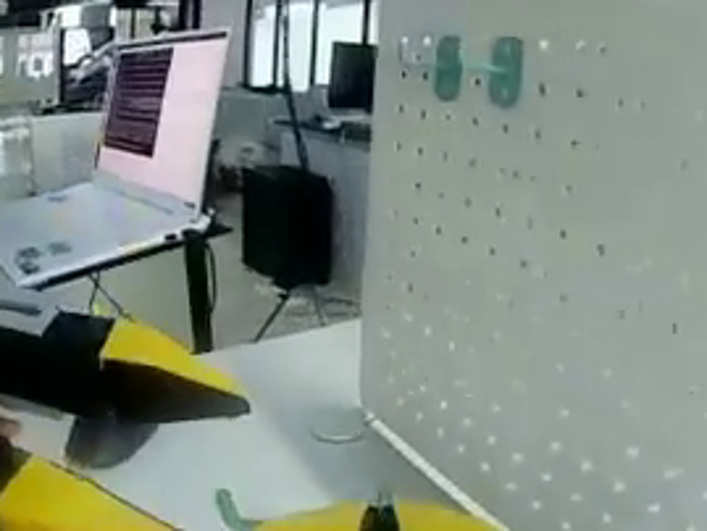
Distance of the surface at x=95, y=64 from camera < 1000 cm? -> yes
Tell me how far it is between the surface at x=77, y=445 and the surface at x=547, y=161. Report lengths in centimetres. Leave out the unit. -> 41.7
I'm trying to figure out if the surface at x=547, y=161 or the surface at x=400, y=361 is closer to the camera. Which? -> surface at x=547, y=161
